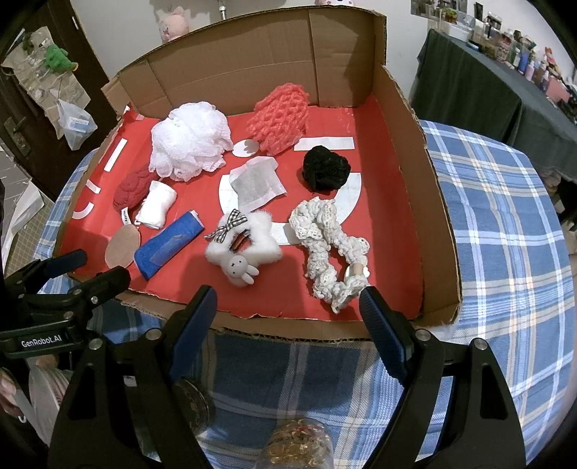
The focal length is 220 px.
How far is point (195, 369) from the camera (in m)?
0.140
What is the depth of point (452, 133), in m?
0.217
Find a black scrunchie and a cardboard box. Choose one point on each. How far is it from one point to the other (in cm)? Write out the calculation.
Black scrunchie: pixel (326, 170), depth ≈ 17.5 cm
Cardboard box: pixel (408, 170), depth ≈ 13.9 cm
Difference across the image ≈ 5.5 cm
Depth difference = 17.5 - 13.9 = 3.6 cm
Distance = sqrt(difference across the image^2 + depth difference^2) = sqrt(5.5^2 + 3.6^2) = 6.6 cm
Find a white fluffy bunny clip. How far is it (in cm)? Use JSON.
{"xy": [240, 244], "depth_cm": 17.4}
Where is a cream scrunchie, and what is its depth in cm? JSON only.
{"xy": [328, 248], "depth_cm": 15.6}
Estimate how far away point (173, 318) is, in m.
0.079
